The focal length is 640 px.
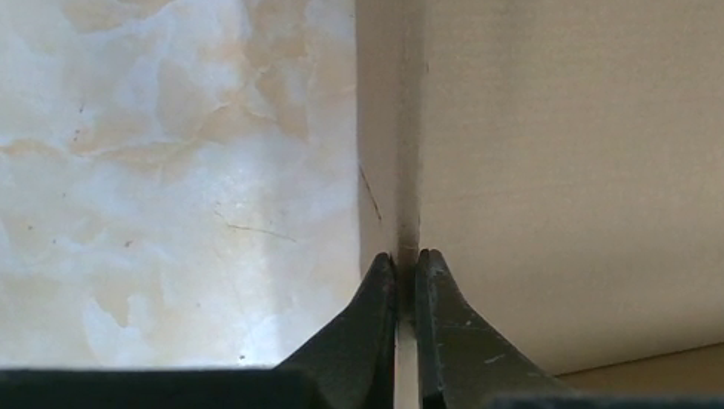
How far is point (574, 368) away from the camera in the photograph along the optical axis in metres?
0.245

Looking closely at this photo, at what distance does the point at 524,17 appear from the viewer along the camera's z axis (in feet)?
0.592

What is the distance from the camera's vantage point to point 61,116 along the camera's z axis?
0.169 m

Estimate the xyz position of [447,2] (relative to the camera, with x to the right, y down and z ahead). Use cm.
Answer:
(2.4, -5.6, 17.4)

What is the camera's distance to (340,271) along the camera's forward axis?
0.207 metres

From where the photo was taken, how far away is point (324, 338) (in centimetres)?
9.4

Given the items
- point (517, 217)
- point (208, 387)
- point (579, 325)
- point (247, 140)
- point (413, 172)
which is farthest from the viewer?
point (579, 325)

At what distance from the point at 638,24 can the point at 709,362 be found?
14.3 centimetres

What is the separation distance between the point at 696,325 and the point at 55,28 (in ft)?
0.799

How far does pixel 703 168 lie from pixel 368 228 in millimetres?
126

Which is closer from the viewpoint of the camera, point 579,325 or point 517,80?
point 517,80

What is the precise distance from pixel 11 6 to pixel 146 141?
0.145 feet

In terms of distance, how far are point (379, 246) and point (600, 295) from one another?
112 millimetres

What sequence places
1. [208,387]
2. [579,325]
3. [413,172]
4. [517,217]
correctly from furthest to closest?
[579,325], [517,217], [413,172], [208,387]

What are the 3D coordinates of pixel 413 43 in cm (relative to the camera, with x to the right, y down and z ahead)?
(1.0, -3.1, 12.1)

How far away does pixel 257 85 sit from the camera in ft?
0.576

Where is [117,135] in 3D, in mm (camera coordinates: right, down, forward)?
(-64, -18, 174)

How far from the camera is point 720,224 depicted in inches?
8.98

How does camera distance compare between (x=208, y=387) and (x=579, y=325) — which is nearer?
(x=208, y=387)

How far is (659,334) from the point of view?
0.245 m

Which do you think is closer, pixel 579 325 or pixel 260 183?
pixel 260 183

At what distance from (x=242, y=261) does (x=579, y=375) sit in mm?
137

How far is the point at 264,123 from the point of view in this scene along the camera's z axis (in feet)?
0.592
